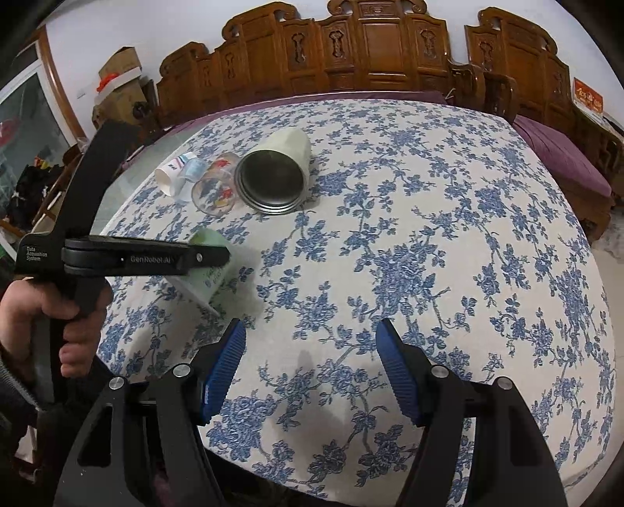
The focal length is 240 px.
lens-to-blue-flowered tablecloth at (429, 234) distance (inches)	9
